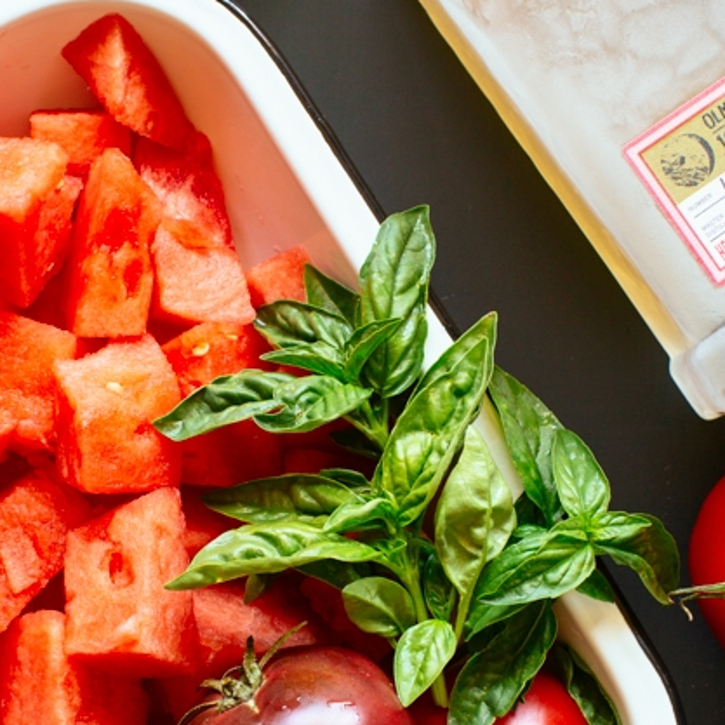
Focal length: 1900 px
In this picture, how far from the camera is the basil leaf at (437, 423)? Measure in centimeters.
Somewhere near 47.1 cm.
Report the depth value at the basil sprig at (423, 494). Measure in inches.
It's roughly 18.4 in from the lens.
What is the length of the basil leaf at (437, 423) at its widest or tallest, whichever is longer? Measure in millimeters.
close to 53 mm
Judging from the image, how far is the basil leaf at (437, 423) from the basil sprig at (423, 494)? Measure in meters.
I'd say 0.018 m.
